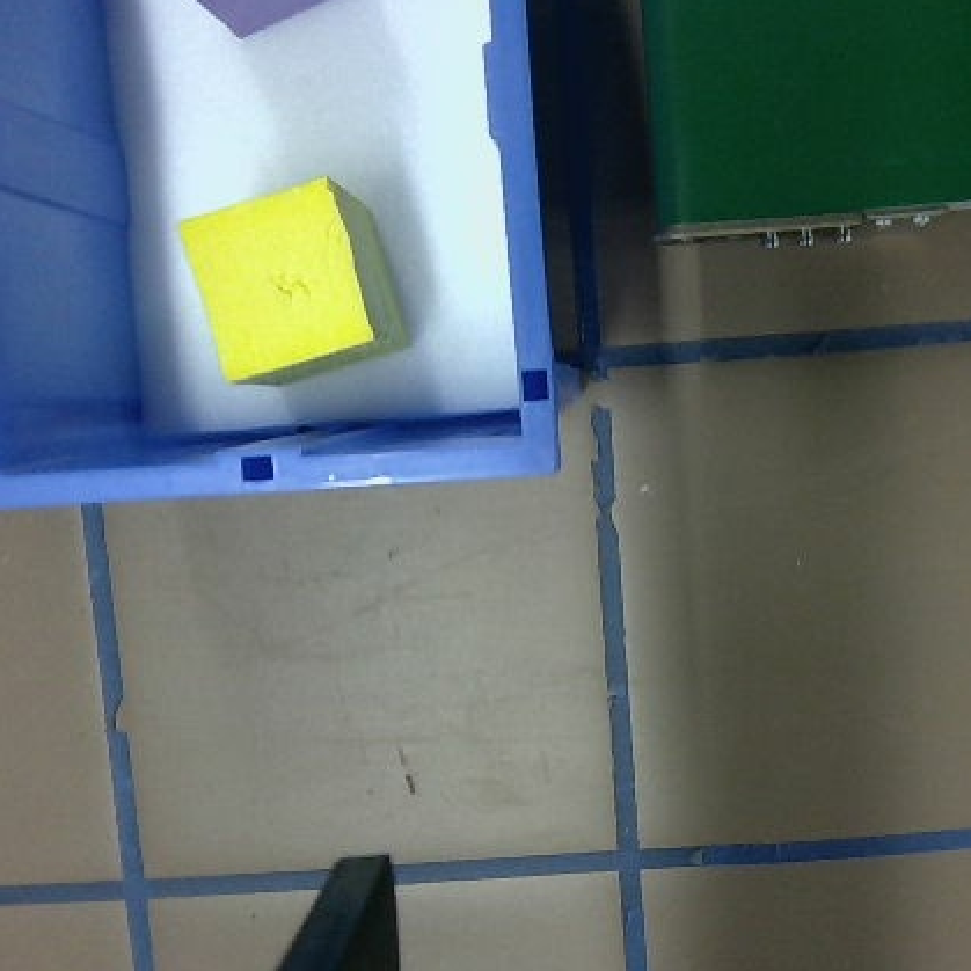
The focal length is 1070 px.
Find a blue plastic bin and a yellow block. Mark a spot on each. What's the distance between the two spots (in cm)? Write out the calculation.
Blue plastic bin: pixel (26, 165), depth ≈ 38.9 cm
Yellow block: pixel (293, 276), depth ≈ 40.6 cm
Difference across the image ≈ 9.9 cm
Depth difference = 40.6 - 38.9 = 1.7 cm
Distance = sqrt(difference across the image^2 + depth difference^2) = sqrt(9.9^2 + 1.7^2) = 10.0 cm
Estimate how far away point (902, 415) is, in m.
0.459
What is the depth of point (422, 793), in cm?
48.6
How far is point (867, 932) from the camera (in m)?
0.482
